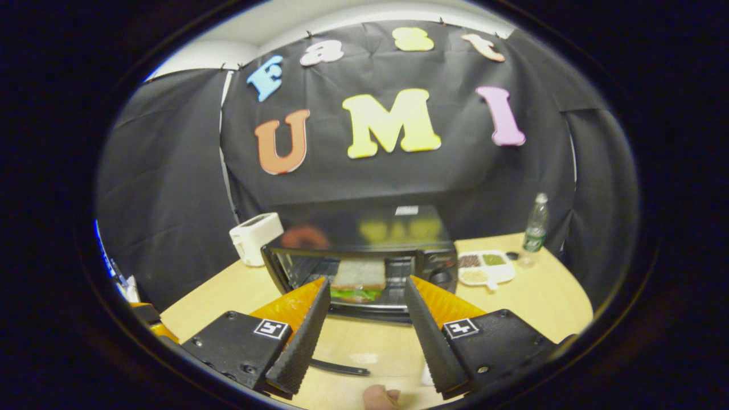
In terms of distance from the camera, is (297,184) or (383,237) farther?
(297,184)

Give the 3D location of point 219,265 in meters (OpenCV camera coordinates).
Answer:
(-0.823, 0.364, 0.747)

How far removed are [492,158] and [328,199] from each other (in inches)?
27.96

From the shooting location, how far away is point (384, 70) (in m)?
0.588

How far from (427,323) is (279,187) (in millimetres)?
858

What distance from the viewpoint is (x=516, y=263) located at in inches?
15.60

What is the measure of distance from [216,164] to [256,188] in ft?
1.021

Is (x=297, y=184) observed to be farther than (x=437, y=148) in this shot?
Yes

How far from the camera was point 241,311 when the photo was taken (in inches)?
13.18

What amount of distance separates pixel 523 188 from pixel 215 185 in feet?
4.914

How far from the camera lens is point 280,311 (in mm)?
86

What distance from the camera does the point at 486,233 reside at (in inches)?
26.19

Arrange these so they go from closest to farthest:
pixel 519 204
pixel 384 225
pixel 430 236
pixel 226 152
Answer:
pixel 430 236 → pixel 384 225 → pixel 519 204 → pixel 226 152

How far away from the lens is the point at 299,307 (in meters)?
0.095

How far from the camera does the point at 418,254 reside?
240mm

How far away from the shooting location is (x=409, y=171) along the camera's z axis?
26.64 inches

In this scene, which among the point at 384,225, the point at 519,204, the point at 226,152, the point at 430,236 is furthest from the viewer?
the point at 226,152

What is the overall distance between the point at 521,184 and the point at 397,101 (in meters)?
0.663

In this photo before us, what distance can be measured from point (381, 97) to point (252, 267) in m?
0.926

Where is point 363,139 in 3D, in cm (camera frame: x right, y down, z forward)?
(-0.8, -31.3, 68.3)

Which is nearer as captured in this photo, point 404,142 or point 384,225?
point 384,225

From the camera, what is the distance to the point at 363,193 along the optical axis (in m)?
0.728

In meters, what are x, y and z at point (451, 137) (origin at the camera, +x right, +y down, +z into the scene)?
(0.334, -0.312, 0.608)
